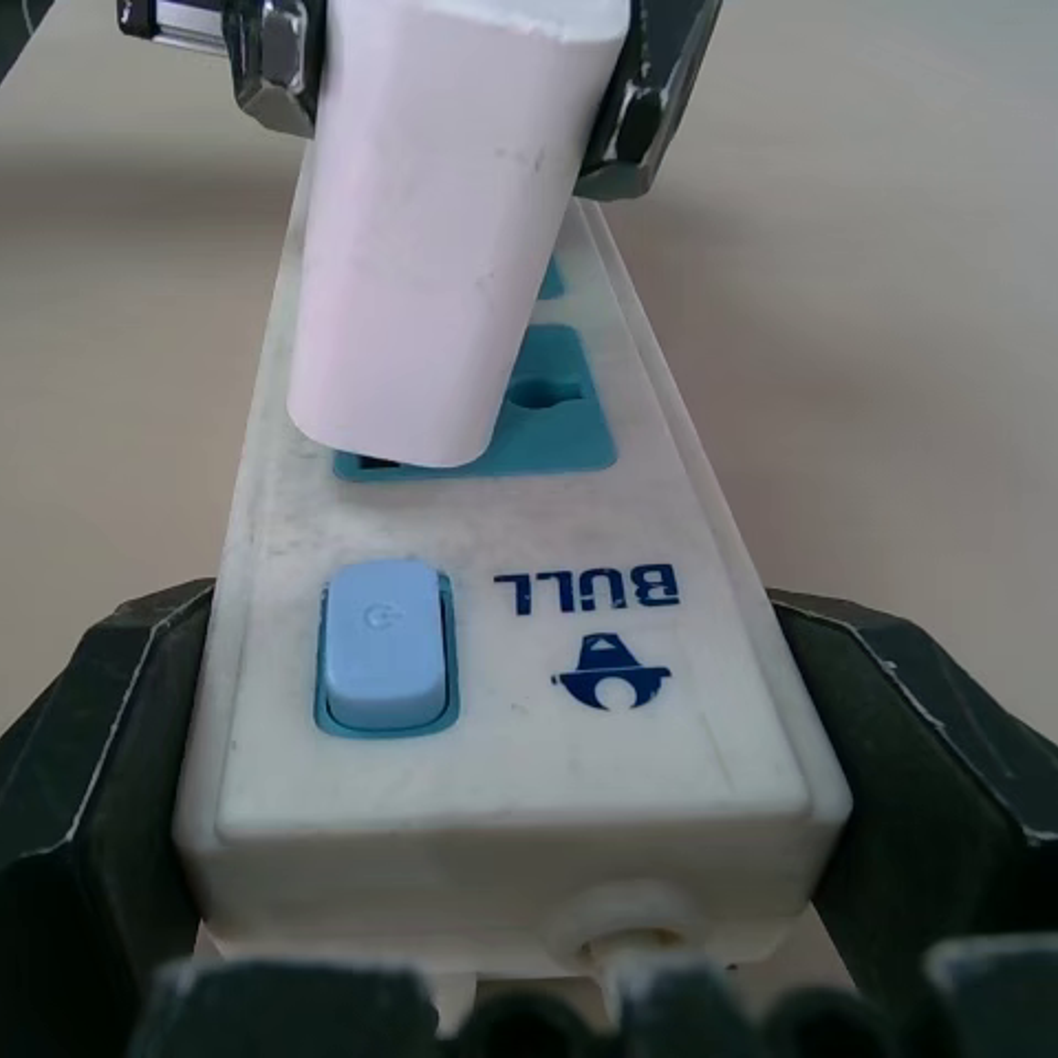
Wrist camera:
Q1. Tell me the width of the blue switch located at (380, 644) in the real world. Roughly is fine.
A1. Approximately 12 mm

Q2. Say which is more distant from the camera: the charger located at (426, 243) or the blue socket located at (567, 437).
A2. The blue socket

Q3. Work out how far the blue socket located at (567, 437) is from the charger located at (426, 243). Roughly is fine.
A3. Approximately 33 mm

